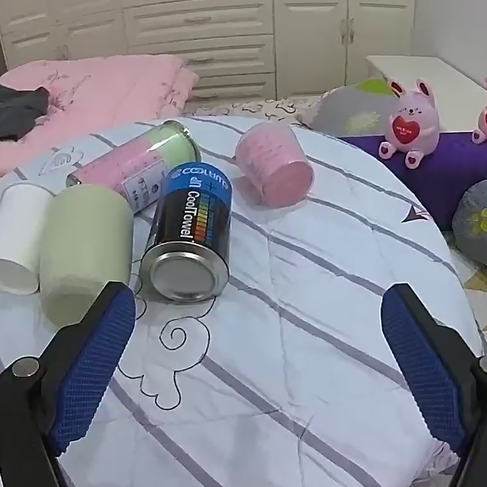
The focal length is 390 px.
Q: From the camera's perspective, is 'to the left of the pink cup at (271, 158)' a wrong description of where the white cup at (13, 261) is?
A: No
Q: Taking the top-left corner as the origin, which would have the maximum y pixel coordinate, the pink cup at (271, 158) or the white cup at (13, 261)?
A: The white cup
Q: For someone looking through this camera's viewfinder, is the white cup at (13, 261) on their left or right?
A: Left
